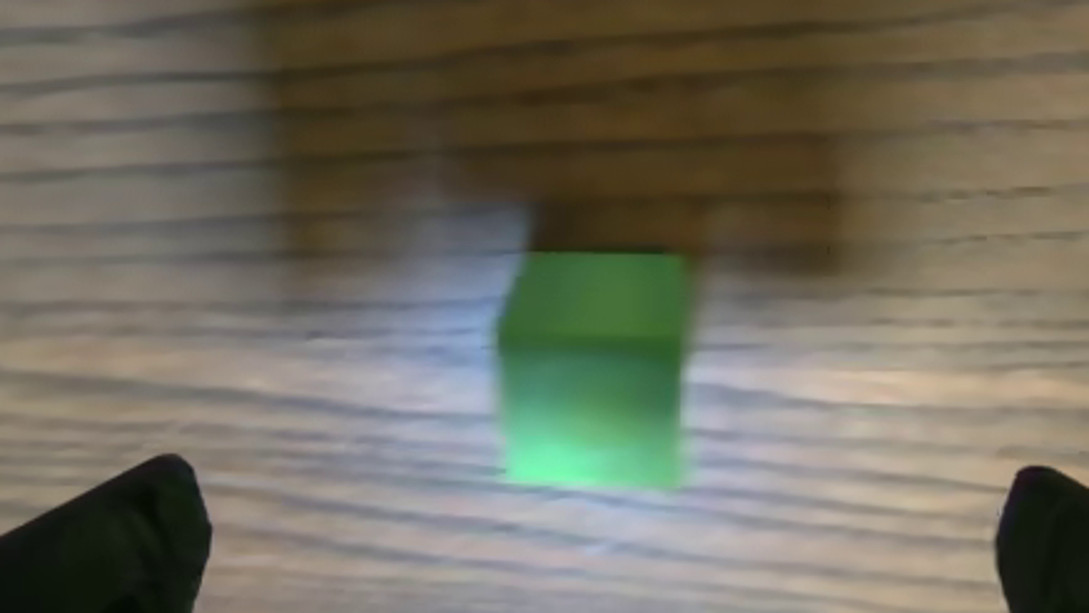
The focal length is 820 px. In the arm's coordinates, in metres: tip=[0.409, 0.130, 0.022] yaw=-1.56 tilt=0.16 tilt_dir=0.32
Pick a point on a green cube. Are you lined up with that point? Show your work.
Green cube: at (596, 370)
Going straight down, the gripper lands at: (607, 427)
Gap right in the image ≈ -0.002 m
Gap up in the image ≈ 0.010 m
Image right, in the arm's axes = (cos(yaw), sin(yaw)) = (cos(-1.56), sin(-1.56)) = (0.011, -1.000)
Image up, in the arm's axes = (-sin(yaw), cos(yaw)) = (1.000, 0.011)
Move = gap right × image right + gap up × image up = -0.002 × (0.011, -1.000) + 0.010 × (1.000, 0.011) = (0.010, 0.002) m
Target = tip + move = (0.409, 0.130) + (0.010, 0.002) = (0.419, 0.132) m
Length of the move = √(0.010² + 0.002²) = 0.010 m
Lined up (within 0.02 m)? 0.010 < 0.02, so yes
